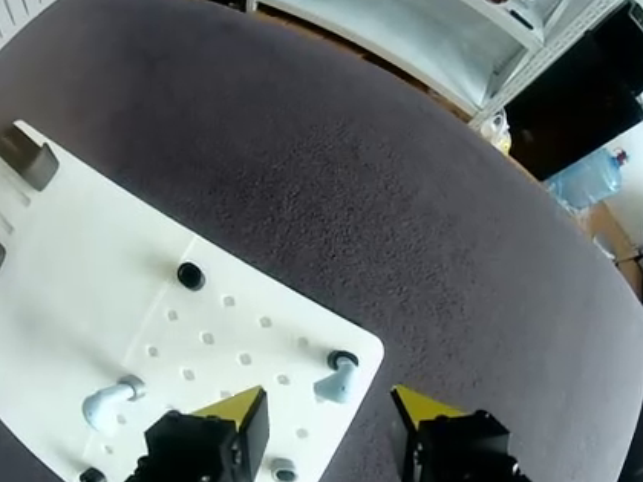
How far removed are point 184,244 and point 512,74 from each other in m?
1.301

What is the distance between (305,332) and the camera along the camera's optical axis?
5.90 inches

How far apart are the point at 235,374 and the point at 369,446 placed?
0.262 ft

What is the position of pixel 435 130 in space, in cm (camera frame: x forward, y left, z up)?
(21.9, -8.2, 8.3)

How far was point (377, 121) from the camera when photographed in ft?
0.684

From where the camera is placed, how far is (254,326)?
0.479ft

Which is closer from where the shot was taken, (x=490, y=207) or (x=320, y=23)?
(x=490, y=207)

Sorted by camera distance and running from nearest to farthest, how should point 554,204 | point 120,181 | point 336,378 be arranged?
point 336,378
point 120,181
point 554,204

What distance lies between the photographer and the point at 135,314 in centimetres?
13.5

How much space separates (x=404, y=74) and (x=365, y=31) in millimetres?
278

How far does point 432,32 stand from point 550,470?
1.642m

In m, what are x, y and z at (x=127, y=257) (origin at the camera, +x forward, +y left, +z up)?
(0.142, 0.097, -0.006)

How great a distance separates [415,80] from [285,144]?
1.373m

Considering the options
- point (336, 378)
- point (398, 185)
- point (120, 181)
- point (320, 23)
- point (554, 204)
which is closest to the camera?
point (336, 378)

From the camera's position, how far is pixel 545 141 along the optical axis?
1139mm

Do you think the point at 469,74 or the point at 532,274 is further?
the point at 469,74

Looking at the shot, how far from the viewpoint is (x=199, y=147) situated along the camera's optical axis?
175 mm

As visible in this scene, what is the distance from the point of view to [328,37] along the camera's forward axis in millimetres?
1222

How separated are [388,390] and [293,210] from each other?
0.359 ft

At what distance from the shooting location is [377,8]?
1.219 m

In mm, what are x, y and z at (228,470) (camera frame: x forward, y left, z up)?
(63, 24, -56)

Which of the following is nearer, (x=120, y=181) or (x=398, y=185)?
(x=120, y=181)

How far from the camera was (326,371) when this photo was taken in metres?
0.146
